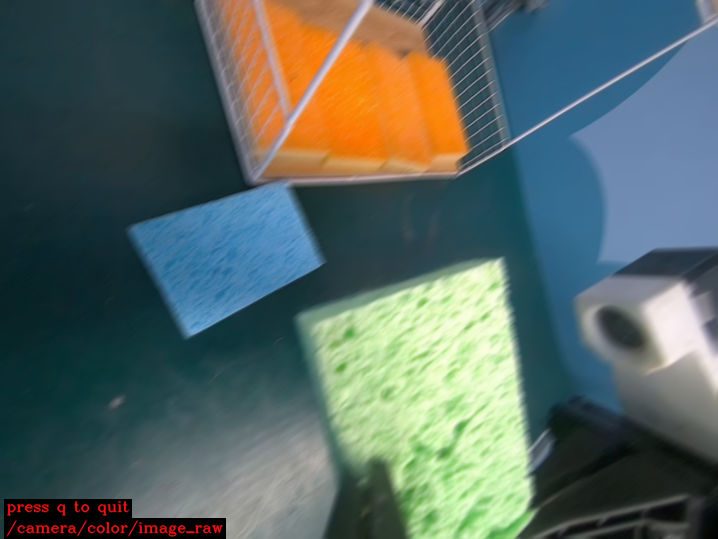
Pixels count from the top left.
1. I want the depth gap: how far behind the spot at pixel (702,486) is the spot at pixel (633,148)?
35.1cm.
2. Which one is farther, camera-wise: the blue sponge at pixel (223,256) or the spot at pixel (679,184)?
The spot at pixel (679,184).
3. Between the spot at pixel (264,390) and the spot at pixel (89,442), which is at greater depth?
The spot at pixel (264,390).
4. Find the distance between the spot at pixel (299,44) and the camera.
26.4cm.
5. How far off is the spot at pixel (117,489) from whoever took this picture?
17.4cm.
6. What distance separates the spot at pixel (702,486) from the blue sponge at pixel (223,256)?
27.8cm.
